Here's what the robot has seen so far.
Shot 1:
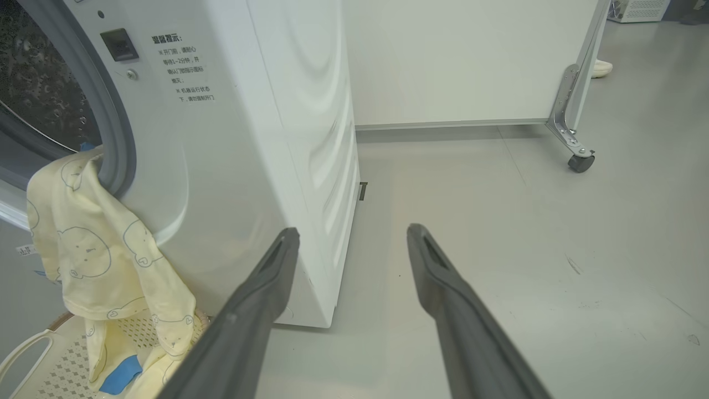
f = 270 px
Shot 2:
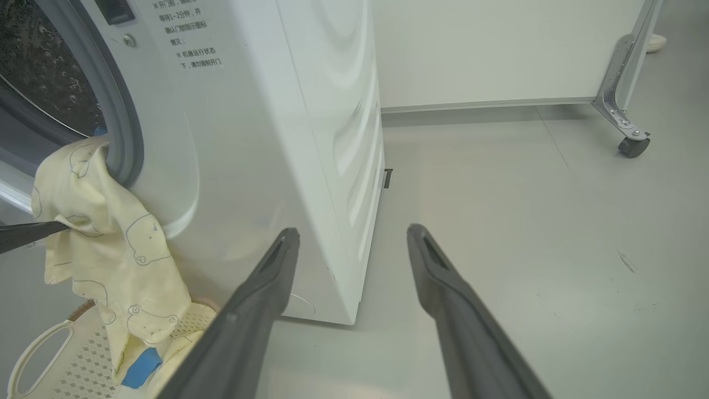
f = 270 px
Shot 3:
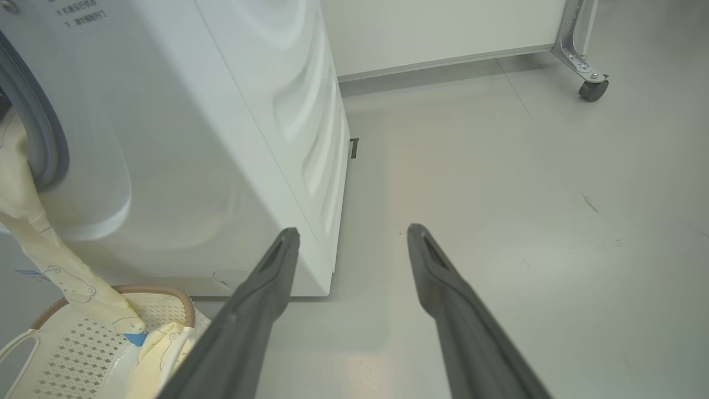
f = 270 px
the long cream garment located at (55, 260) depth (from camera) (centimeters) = 31
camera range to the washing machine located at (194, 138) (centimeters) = 20
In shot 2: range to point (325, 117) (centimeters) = 28
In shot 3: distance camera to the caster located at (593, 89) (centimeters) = 61
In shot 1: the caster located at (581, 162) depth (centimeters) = 69
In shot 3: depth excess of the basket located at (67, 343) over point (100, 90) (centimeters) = 23
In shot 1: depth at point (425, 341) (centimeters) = 45
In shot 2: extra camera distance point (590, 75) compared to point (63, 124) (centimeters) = 28
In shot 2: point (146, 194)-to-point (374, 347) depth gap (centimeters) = 11
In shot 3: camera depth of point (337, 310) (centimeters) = 44
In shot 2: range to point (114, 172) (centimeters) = 29
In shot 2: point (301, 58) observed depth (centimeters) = 22
